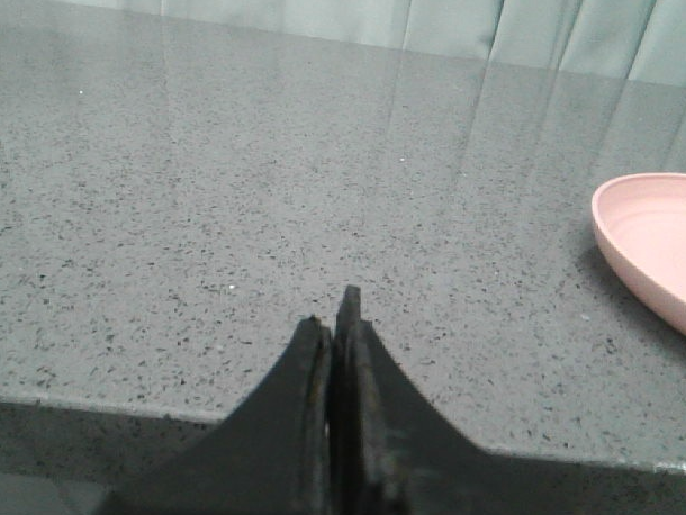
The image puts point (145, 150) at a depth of 352 mm.
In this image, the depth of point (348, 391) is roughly 101 mm.
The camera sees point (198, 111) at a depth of 425 mm.
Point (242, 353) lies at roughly 207 mm from the camera.
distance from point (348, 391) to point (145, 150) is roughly 296 mm
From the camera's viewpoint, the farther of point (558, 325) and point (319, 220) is point (319, 220).
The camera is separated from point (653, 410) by 208 mm.
